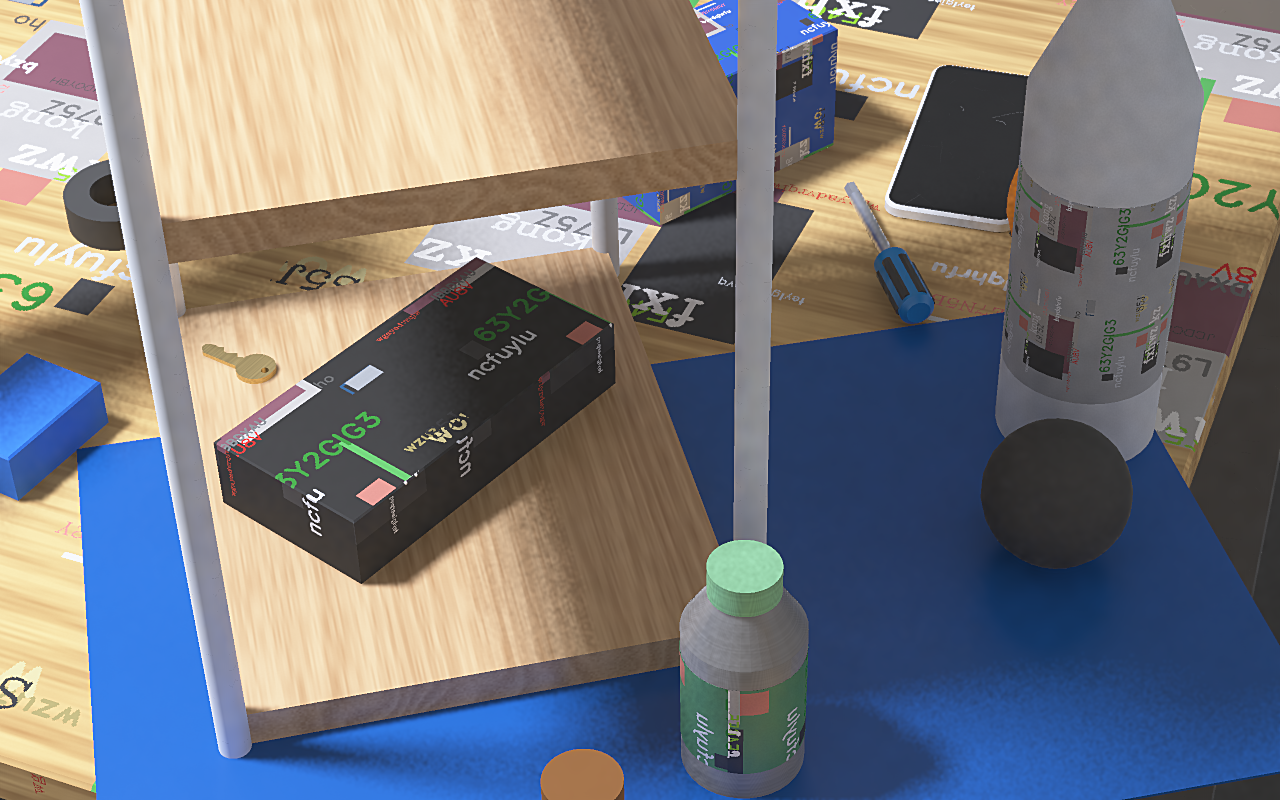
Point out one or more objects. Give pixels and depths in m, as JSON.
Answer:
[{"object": "box", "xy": [415, 417], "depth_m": 1.116}, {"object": "ball", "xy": [1056, 493], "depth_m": 1.069}]

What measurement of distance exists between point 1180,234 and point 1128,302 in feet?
0.124

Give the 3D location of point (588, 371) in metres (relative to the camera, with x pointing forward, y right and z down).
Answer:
(1.166, -0.024, -0.013)

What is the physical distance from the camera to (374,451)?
1099mm

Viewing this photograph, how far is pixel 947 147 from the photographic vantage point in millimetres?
1360

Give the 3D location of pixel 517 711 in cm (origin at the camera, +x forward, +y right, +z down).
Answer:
(105.2, -5.2, 13.2)

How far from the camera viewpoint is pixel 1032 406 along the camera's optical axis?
1.153 m

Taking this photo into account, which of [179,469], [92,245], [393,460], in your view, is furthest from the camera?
[92,245]

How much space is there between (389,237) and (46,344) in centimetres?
18.8

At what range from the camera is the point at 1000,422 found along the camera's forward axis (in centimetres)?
118.4

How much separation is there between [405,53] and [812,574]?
12.35 inches

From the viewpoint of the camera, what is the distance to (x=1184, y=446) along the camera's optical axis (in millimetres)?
1178

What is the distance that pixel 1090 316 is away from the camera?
1106 millimetres

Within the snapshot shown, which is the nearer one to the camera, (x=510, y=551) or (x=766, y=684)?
(x=766, y=684)

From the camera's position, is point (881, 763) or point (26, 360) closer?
point (881, 763)

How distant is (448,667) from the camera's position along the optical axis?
1048 mm

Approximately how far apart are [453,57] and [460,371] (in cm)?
22.5

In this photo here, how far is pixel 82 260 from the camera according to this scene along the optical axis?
1.308 meters
